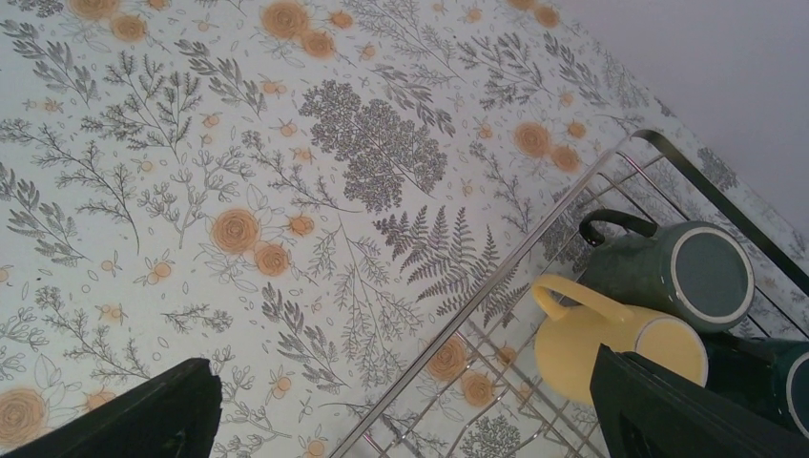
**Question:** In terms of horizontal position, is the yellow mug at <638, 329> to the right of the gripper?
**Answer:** yes

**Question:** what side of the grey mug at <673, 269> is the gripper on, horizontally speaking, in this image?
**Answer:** left

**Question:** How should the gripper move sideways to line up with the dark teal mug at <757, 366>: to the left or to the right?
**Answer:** right

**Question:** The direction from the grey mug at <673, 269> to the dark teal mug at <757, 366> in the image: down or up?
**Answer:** down

